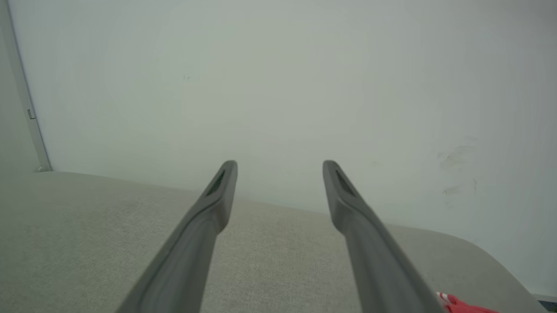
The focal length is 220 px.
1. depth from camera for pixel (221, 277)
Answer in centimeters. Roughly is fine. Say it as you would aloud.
twenty-eight centimetres
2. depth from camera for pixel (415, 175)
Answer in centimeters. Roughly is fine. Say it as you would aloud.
fifty-eight centimetres
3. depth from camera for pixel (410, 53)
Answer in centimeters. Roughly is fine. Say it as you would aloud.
forty-nine centimetres
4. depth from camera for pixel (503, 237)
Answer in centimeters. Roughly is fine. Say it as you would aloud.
fifty-eight centimetres
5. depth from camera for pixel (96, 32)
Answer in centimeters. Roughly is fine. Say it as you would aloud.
sixty-three centimetres
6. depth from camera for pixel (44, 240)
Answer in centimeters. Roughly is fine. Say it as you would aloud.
thirty-one centimetres
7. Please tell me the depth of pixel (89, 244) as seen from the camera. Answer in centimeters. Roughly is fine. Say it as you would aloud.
thirty-one centimetres
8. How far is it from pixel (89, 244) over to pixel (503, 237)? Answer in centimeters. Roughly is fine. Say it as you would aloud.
ninety-five centimetres
